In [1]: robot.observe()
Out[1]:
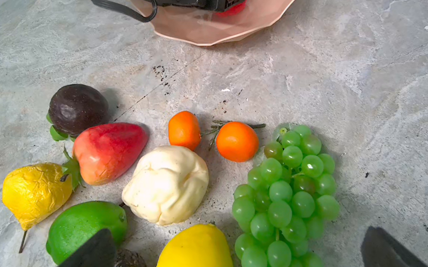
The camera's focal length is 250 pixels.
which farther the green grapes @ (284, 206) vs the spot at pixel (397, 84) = spot at pixel (397, 84)
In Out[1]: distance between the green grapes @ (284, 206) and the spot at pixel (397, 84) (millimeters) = 202
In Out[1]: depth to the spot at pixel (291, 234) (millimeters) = 194
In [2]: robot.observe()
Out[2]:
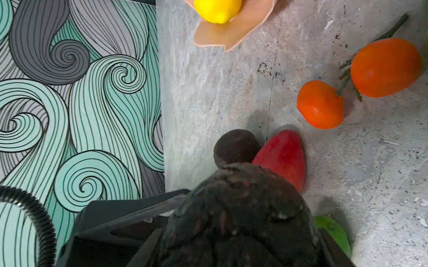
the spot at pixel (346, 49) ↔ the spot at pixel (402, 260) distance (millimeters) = 162
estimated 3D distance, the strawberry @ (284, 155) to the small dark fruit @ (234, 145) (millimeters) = 70
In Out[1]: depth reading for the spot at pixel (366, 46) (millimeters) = 296
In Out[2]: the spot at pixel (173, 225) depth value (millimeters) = 78
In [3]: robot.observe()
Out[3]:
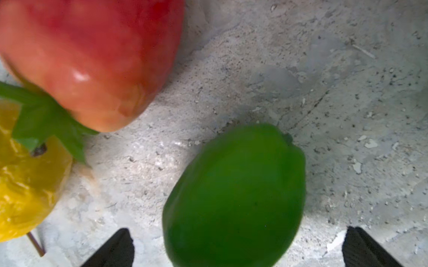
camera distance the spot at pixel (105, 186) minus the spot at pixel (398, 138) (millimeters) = 29
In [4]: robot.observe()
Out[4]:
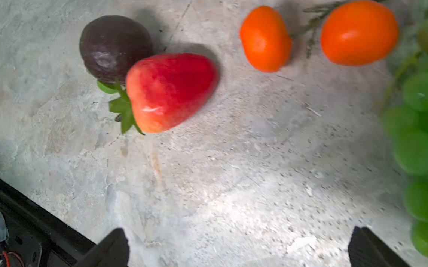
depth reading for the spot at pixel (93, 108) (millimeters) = 295
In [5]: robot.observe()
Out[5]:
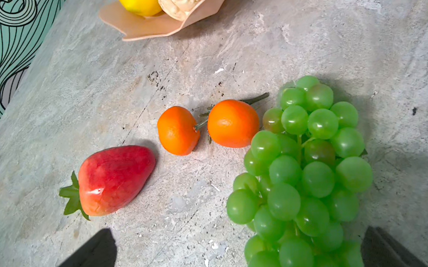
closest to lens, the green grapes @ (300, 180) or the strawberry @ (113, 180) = green grapes
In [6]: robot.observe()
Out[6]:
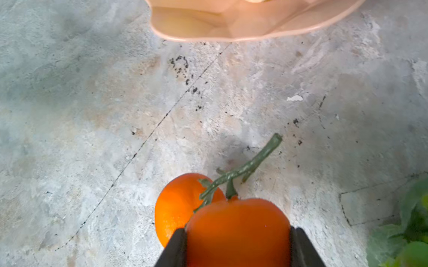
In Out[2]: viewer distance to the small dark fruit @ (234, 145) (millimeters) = 305
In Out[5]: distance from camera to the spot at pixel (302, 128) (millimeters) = 159
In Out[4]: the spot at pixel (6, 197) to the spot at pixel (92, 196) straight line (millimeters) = 162
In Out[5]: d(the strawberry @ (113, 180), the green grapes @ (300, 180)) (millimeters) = 180
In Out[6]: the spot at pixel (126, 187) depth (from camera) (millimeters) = 237
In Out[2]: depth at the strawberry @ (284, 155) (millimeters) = 252
